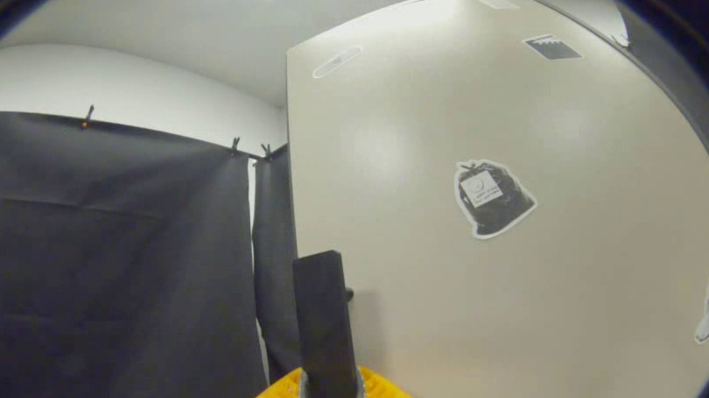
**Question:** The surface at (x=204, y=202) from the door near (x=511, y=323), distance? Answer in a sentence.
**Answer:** The 3D distance between the surface at (x=204, y=202) and the door near (x=511, y=323) comes to 47.6 inches.

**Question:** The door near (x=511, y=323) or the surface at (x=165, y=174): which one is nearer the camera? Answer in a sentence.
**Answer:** In this photo, of the door near (x=511, y=323) and the surface at (x=165, y=174), the one closer to the camera is the door near (x=511, y=323).

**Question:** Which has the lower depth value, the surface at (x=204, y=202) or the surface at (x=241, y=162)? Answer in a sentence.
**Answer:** From the camera's viewpoint, the closer of the surface at (x=204, y=202) and the surface at (x=241, y=162) is the surface at (x=204, y=202).

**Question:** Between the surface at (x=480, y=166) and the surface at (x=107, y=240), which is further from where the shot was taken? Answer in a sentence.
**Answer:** Given the surface at (x=107, y=240) and the surface at (x=480, y=166), the farther one from the lens is the surface at (x=107, y=240).

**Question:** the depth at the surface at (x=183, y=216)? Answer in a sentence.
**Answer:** Measured from the camera, the surface at (x=183, y=216) is 39.6 inches away.

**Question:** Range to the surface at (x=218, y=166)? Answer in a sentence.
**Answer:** In this image, the depth of the surface at (x=218, y=166) is roughly 46.7 inches.

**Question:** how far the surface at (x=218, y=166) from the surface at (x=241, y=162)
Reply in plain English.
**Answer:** Straight-line distance, the surface at (x=218, y=166) to the surface at (x=241, y=162): 5.0 inches.

